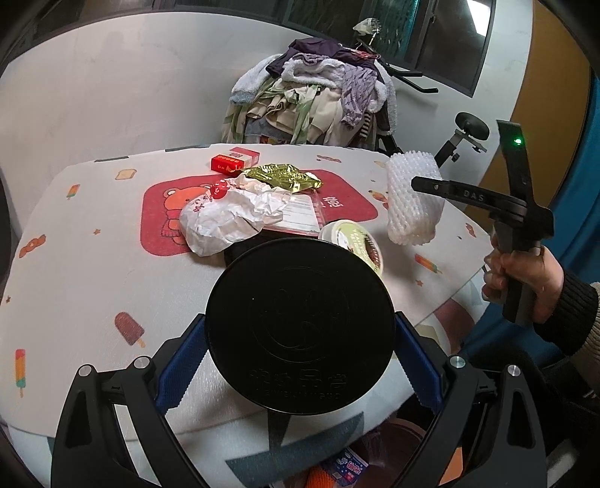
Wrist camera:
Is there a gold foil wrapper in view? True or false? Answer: True.
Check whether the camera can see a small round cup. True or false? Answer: True.
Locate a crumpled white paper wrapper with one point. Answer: <225, 218>
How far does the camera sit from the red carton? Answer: 380 millimeters.
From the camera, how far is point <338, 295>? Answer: 105 millimeters.
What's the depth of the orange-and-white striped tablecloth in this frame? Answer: This image doesn't seem to have an orange-and-white striped tablecloth in it.
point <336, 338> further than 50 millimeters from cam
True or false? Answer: True.
